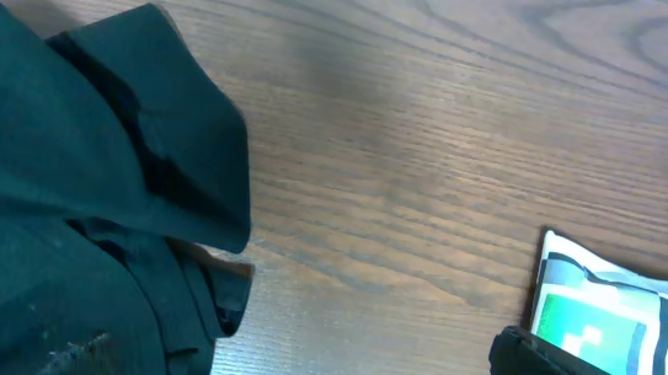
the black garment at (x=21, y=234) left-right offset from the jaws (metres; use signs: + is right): -0.16
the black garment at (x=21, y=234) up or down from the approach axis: down
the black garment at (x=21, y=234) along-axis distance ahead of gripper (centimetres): 12
